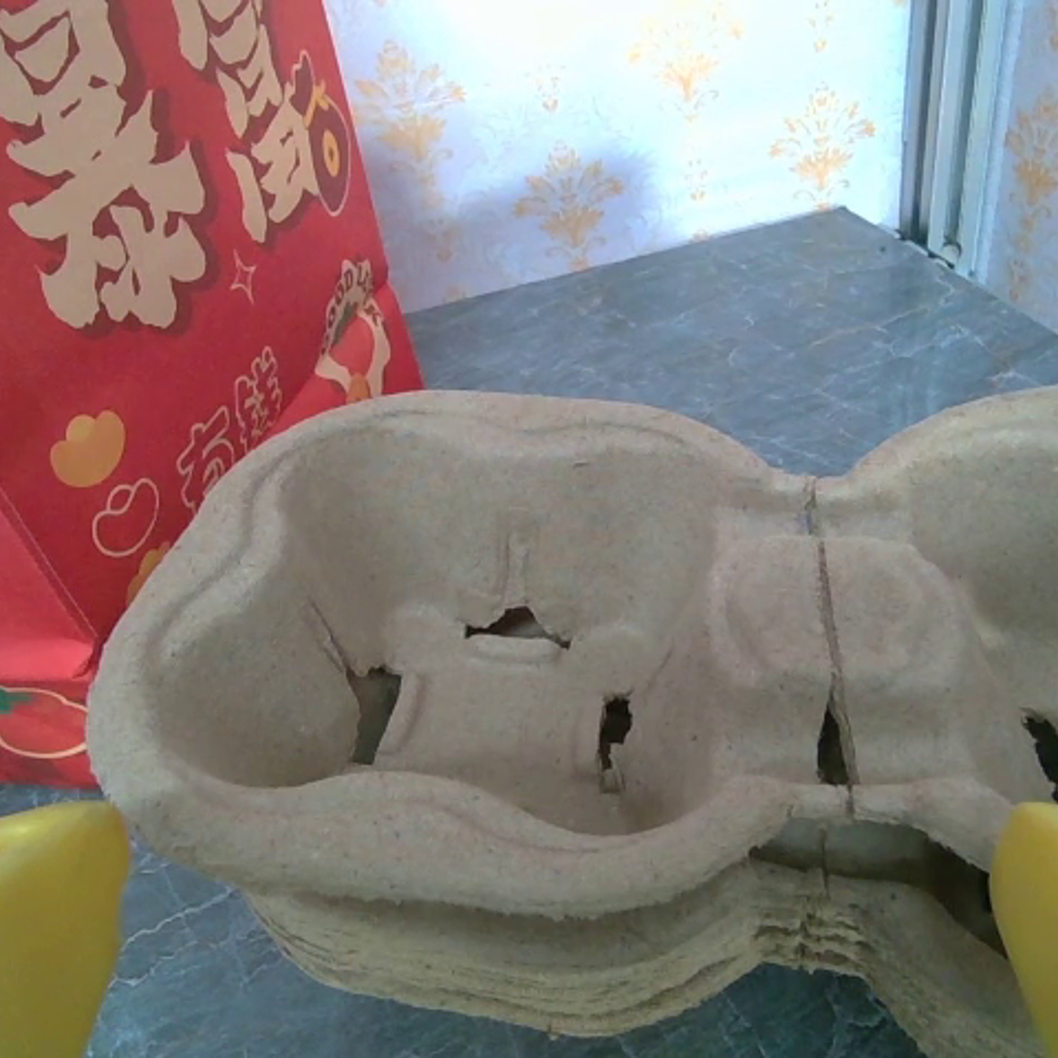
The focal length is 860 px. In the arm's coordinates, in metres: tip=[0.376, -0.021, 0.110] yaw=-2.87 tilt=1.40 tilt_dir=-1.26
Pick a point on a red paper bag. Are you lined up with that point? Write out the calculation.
Red paper bag: pixel (117, 274)
Spot straight below the gripper: (585, 916)
Error right in the image ≈ -0.096 m
Error up in the image ≈ 0.134 m
Image right, in the arm's axes = (cos(yaw), sin(yaw)) = (cos(-2.87), sin(-2.87)) = (-0.963, -0.268)
Image up, in the arm's axes = (-sin(yaw), cos(yaw)) = (0.268, -0.963)
Move = error right * image right + error up * image up = -0.096 * (-0.963, -0.268) + 0.134 * (0.268, -0.963) = (0.128, -0.103) m
Goal = tip + move = (0.376, -0.021) + (0.128, -0.103) = (0.504, -0.124) m
Distance to move = sqrt(0.128^2 + (-0.103)^2) = 0.164 m
Lined up (within 0.02 m)? 0.164 >= 0.02, so no
